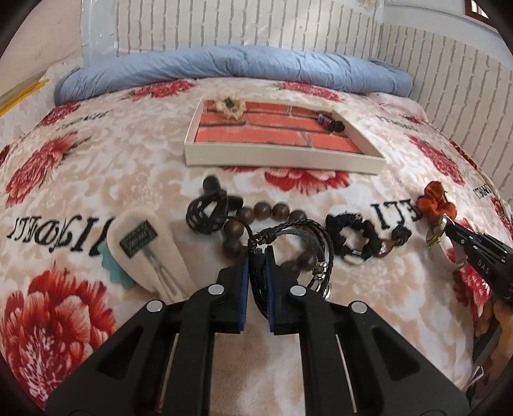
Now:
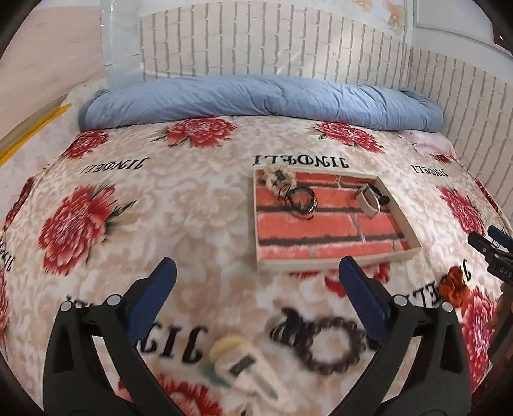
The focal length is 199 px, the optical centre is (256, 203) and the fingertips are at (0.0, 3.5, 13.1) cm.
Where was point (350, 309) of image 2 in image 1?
[296, 201]
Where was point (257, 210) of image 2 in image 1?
[199, 125]
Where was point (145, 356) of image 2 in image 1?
[57, 248]
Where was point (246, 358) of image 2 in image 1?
[144, 226]
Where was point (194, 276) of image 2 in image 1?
[124, 172]
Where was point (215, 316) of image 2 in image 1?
[135, 205]
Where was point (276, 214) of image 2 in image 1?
[218, 127]
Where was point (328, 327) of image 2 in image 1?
[265, 215]
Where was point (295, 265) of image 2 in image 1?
[227, 151]
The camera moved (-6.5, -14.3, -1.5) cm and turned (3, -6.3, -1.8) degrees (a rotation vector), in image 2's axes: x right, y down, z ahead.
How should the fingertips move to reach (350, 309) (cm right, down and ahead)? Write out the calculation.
In image 1: (296, 201)
Lens distortion: too large to triangulate
Depth by eye ≈ 24.1 cm
Right of the camera ≈ 14.0 cm
Down from the camera ≈ 15.8 cm
Offset = (right, down, depth) - fingertips = (14.0, 15.8, 24.1) - (0.0, 3.5, 13.1) = (14.0, 12.3, 11.0) cm
Between the fingers? no
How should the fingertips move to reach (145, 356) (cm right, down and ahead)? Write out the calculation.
In image 1: (57, 248)
Lens distortion: too large to triangulate
Depth by eye ≈ 16.8 cm
Right of the camera ≈ -14.3 cm
Down from the camera ≈ 19.8 cm
Offset = (right, down, depth) - fingertips = (-14.3, 19.8, 16.8) - (0.0, 3.5, 13.1) = (-14.3, 16.3, 3.7) cm
Between the fingers? no
